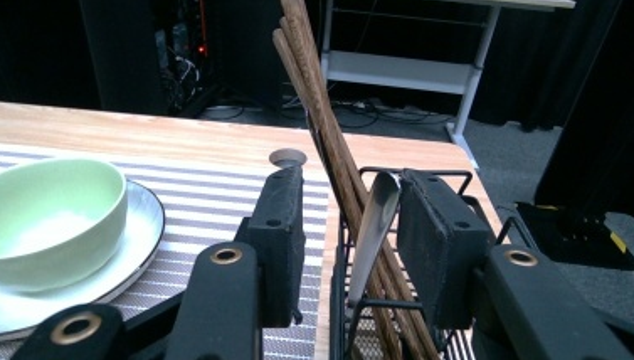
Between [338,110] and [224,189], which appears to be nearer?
[224,189]

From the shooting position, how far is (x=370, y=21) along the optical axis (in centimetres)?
185.9

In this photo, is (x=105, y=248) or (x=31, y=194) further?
(x=31, y=194)

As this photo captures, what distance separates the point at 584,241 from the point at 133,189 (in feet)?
4.977

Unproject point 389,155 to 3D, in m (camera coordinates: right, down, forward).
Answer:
(0.100, -0.034, 0.507)

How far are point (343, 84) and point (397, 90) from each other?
0.320m

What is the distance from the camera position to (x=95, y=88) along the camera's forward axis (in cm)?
132.8

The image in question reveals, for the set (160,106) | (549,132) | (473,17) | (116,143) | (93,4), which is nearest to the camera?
(116,143)

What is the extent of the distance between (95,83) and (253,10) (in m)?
0.718

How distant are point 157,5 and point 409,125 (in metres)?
1.363

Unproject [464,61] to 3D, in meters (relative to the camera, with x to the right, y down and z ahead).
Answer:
(0.774, -0.619, 1.901)

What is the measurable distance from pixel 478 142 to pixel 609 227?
0.704 metres

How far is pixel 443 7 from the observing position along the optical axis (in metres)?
1.766

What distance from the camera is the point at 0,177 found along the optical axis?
30.2cm

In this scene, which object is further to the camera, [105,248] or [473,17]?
[473,17]

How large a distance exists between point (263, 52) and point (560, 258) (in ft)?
4.748

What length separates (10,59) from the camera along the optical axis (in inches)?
49.18

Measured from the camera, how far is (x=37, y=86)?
1.338 meters

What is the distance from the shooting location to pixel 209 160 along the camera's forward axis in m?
0.469

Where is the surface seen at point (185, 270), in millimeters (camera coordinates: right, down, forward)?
(-115, 79, 322)

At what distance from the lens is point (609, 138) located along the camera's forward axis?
1.132 m

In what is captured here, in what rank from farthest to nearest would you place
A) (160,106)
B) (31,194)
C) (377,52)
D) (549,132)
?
(549,132) > (377,52) > (160,106) > (31,194)

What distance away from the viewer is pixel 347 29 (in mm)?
1891
